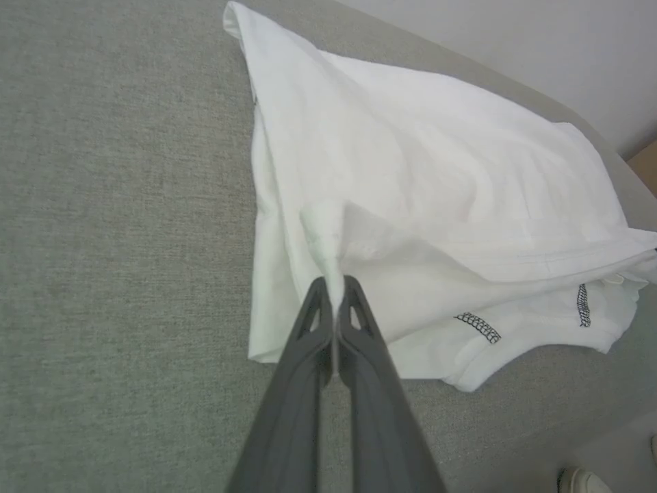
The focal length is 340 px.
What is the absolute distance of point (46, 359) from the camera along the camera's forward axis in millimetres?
121

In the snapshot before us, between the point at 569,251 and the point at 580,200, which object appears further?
the point at 580,200

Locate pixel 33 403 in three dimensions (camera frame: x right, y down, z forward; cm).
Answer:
(-9.9, 5.3, 11.5)

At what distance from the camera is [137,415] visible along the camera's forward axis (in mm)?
124

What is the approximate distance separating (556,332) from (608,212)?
0.14 metres

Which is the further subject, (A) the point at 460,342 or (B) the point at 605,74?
(B) the point at 605,74

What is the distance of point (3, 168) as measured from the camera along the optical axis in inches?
5.49

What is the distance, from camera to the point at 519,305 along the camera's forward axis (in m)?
0.21

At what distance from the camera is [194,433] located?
0.421 ft

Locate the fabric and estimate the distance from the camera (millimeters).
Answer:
[444, 177], 207 millimeters

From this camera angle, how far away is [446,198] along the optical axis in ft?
0.65

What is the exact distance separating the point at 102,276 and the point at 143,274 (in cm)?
1.4

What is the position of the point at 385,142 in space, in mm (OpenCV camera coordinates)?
(32, -58, 184)

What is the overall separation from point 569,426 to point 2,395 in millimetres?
290

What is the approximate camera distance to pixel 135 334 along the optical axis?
0.13 m

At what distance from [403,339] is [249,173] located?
117 millimetres

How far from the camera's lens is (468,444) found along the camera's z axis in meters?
0.17
